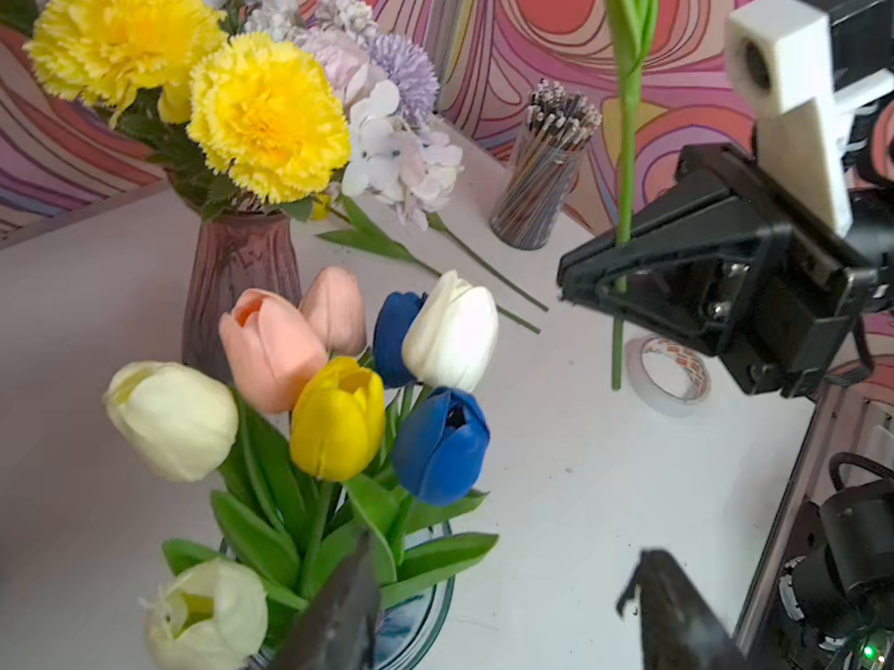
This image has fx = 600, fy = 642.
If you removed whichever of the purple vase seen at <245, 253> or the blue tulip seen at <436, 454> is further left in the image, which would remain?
the blue tulip
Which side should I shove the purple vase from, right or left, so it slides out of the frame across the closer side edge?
right
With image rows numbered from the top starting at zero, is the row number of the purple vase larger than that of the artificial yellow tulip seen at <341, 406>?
no
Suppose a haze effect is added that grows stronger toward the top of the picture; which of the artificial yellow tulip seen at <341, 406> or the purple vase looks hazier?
the purple vase
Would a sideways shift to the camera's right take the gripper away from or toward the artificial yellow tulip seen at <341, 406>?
away from
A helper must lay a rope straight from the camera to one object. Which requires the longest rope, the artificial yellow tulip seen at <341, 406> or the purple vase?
the purple vase
